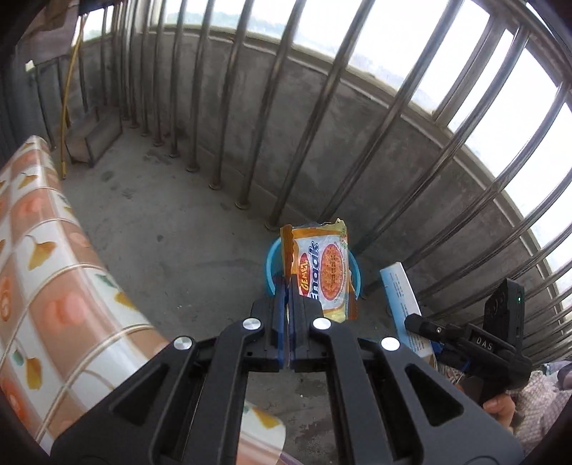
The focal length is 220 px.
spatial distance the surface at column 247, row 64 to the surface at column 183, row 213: 59.5 centimetres
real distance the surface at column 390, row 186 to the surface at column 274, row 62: 49.6 centimetres
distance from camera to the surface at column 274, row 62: 43.5 centimetres
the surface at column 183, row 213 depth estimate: 76.9 centimetres
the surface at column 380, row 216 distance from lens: 72.1 centimetres
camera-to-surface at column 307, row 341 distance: 7.2 centimetres
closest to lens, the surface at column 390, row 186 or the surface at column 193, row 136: The surface at column 390, row 186
